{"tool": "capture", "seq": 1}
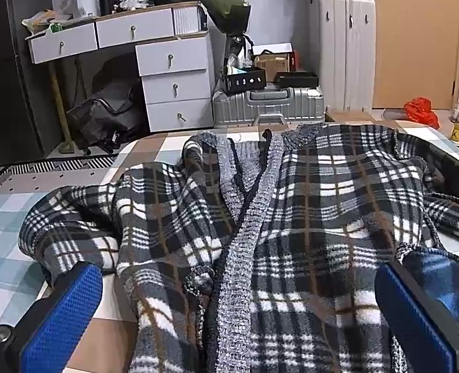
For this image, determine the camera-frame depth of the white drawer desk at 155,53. roughly 129.1cm
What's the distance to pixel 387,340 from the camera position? roughly 17.9cm
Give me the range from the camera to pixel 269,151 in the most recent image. roughly 46.8cm
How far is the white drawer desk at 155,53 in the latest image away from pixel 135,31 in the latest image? roughly 13.5cm
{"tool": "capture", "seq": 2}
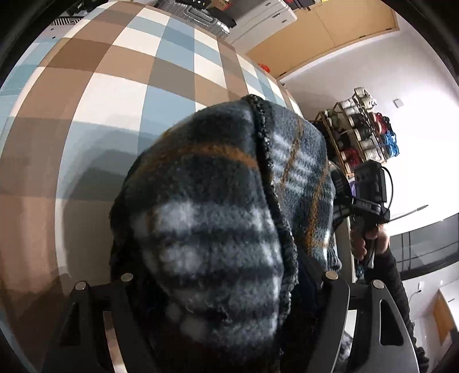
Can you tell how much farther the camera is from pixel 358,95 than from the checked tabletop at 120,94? roughly 88.2cm
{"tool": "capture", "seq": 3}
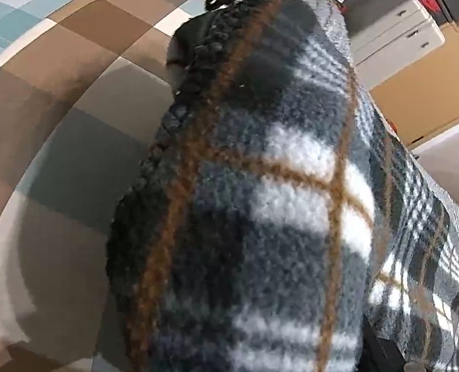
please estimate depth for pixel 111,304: roughly 12.4cm
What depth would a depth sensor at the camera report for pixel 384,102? roughly 171.7cm
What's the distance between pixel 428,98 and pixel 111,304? roughly 206.9cm
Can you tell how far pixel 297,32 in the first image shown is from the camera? roughly 162.2cm
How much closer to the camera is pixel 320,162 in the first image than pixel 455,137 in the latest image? 126.2cm
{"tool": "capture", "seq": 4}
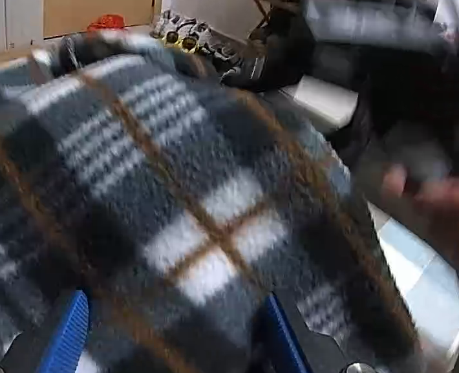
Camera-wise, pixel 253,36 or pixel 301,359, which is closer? pixel 301,359
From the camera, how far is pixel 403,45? roughly 13.5cm
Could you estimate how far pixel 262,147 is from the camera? roughly 13.0cm
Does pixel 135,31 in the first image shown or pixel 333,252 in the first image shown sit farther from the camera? pixel 135,31 in the first image shown
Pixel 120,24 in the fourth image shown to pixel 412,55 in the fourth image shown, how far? roughly 182.5cm
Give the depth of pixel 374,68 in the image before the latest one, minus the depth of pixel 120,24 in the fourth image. -55.2cm
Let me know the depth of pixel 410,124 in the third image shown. roughly 176.1cm
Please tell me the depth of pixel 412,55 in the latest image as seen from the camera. roughly 13.9cm
